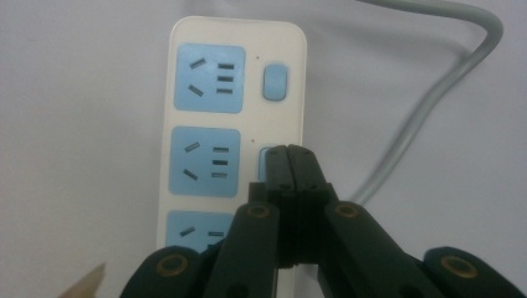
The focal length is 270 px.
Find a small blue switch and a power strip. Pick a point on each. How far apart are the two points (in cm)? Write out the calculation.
Small blue switch: pixel (275, 72), depth ~ 13.7 cm
Power strip: pixel (236, 76), depth ~ 13.7 cm
Offset across the image ~ 2.0 cm
Depth offset = 13.7 - 13.7 = 0.0 cm
Total distance = sqrt(offset across the image**2 + depth offset**2) = sqrt(2.0**2 + 0.0**2) = 2.0 cm
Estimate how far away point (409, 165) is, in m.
0.17
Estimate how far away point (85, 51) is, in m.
0.16
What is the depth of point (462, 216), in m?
0.17
